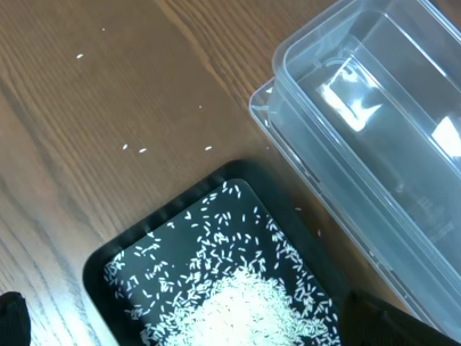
**Question:** Distance the end effector must still advance to come level with the black tray at x=98, y=281? Use a full sentence.
**Answer:** The fingertips would come level with the black tray at x=98, y=281 after a forward move of 20.2 centimeters.

**Question:** What side-to-side motion aligns the claw with the black tray at x=98, y=281? Use a full sentence.
**Answer:** The left/right displacement of the black tray at x=98, y=281 relative to the tool tip is 7.7 centimeters left.

